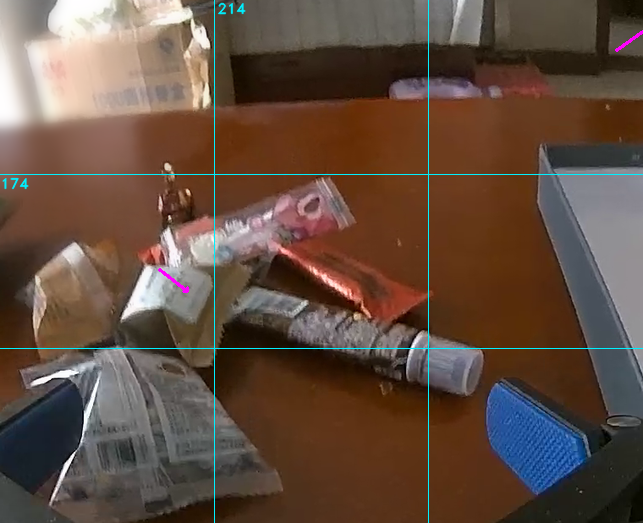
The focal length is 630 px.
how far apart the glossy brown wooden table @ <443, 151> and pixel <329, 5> About 148.7 cm.
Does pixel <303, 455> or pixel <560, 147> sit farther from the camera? Pixel <560, 147>.
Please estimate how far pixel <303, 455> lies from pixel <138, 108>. About 156.5 cm.
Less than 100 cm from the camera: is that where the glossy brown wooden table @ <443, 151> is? Yes.
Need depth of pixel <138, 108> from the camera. About 164.6 cm.
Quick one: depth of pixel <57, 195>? About 48.9 cm.
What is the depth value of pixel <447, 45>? About 184.8 cm.
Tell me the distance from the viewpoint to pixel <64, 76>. About 161.5 cm.
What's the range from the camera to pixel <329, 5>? About 180.7 cm.
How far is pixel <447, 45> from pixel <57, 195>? About 161.2 cm.
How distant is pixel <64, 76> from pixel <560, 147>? About 158.6 cm.
